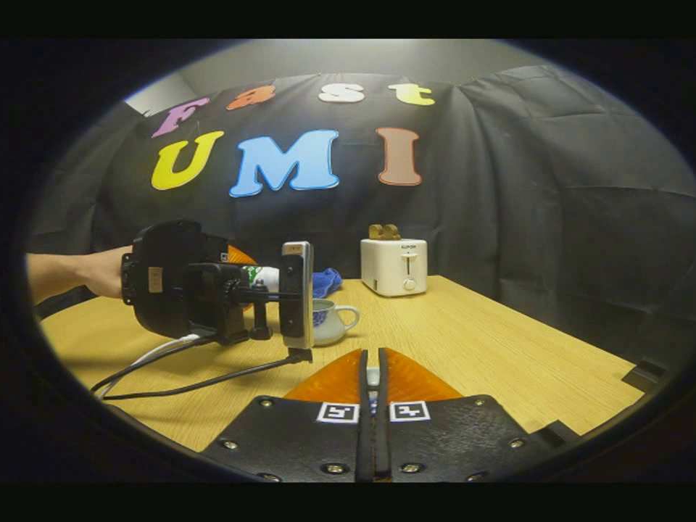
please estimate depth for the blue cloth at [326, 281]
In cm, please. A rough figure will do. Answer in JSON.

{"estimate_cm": 60}

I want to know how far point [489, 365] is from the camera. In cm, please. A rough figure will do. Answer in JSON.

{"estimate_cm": 20}

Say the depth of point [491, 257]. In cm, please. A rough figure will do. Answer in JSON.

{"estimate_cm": 56}

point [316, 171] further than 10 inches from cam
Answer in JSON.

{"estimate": true}

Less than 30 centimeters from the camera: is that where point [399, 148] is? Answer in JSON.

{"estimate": false}

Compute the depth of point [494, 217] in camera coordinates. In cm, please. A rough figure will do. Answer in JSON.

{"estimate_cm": 53}

